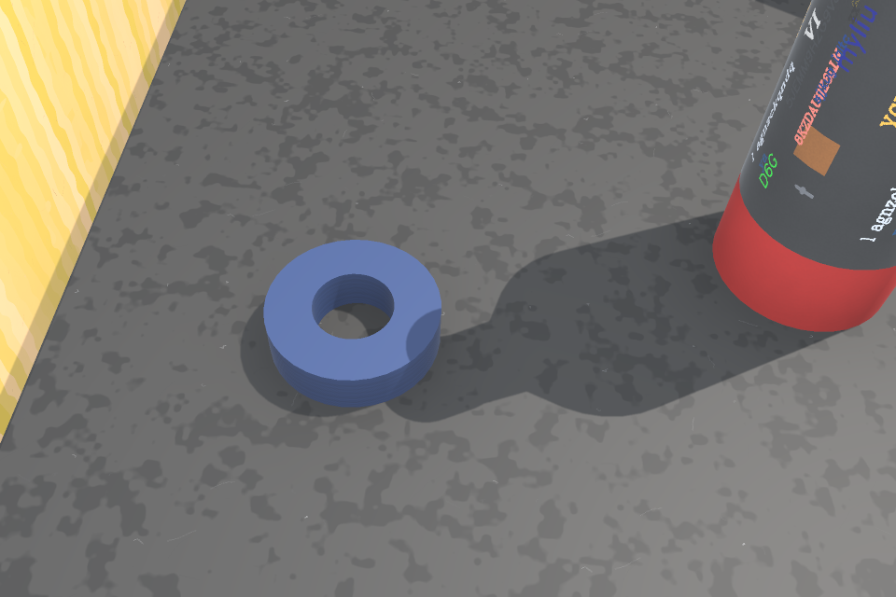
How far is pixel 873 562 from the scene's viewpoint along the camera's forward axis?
0.296 metres

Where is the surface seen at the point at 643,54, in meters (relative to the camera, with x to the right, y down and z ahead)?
(0.107, -0.134, 0.470)

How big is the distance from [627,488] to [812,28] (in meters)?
0.170

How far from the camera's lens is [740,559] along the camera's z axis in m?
0.295

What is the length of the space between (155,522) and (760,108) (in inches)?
13.77

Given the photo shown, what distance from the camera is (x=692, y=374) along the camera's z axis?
13.42 inches

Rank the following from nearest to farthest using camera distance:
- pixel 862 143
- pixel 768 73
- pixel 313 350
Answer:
pixel 862 143
pixel 313 350
pixel 768 73

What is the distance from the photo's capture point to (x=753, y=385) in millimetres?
339

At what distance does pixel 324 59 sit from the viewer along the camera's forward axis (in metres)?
0.457

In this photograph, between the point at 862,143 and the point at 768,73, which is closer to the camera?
the point at 862,143

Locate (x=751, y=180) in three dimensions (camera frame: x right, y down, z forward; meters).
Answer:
(0.119, -0.046, 0.337)

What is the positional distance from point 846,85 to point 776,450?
13.4cm

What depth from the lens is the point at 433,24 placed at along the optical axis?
48.0 centimetres

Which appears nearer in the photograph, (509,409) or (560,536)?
(560,536)

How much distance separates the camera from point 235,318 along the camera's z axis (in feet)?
1.148

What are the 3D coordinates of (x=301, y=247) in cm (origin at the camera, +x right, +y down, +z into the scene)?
(-6.4, -2.2, 37.5)

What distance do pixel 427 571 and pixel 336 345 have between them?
0.088 m

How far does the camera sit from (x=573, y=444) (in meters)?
0.320

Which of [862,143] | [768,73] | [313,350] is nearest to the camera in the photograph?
[862,143]

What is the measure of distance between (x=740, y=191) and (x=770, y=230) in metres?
0.024

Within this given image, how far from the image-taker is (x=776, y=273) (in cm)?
34.2

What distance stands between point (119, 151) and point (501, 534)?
0.602 m
